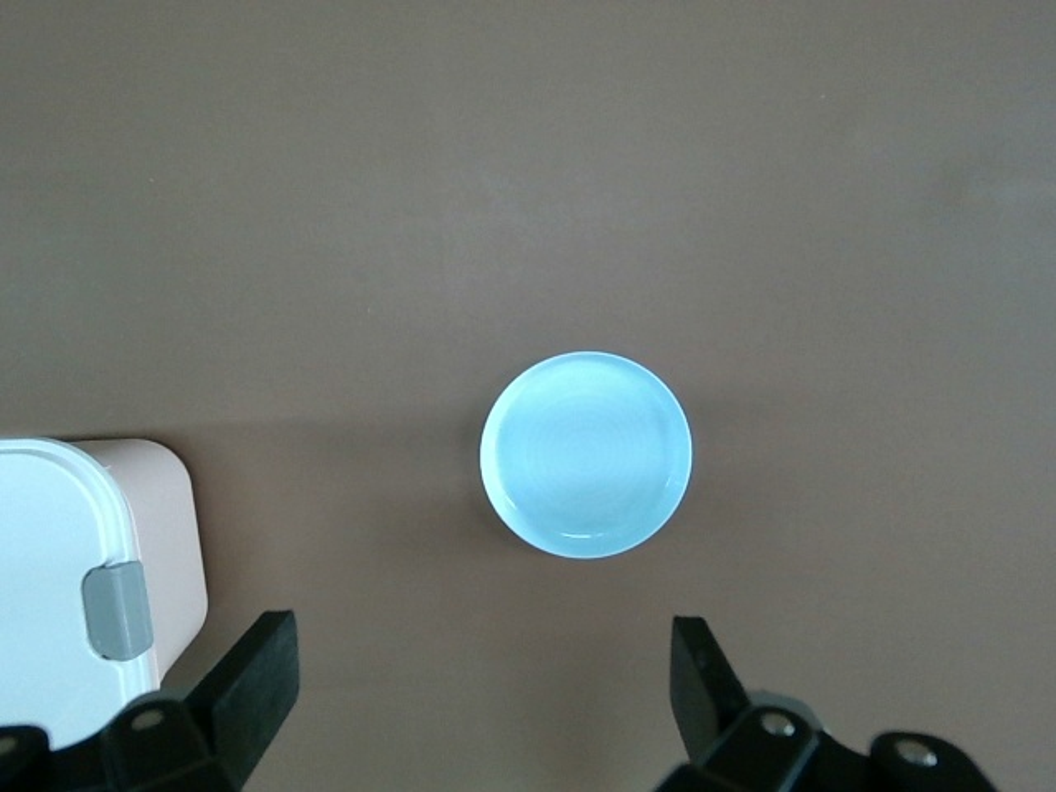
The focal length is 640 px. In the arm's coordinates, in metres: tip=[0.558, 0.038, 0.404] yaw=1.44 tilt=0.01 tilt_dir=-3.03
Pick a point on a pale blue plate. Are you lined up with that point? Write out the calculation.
Pale blue plate: at (584, 444)
Going straight down, the gripper lands at: (516, 416)
Error right in the picture ≈ 0.061 m
Error up in the picture ≈ -0.026 m
Picture right, in the arm's axes = (cos(yaw), sin(yaw)) = (cos(1.44), sin(1.44)) = (0.130, 0.991)
Picture up, in the arm's axes = (-sin(yaw), cos(yaw)) = (-0.991, 0.130)
Move = error right × picture right + error up × picture up = 0.061 × (0.130, 0.991) + (-0.026) × (-0.991, 0.130) = (0.034, 0.057) m
Target = tip + move = (0.558, 0.038) + (0.034, 0.057) = (0.592, 0.095) m
Distance to move = √(0.034² + 0.057²) = 0.066 m
Lined up (within 0.02 m)? 0.066 ≥ 0.02, so no
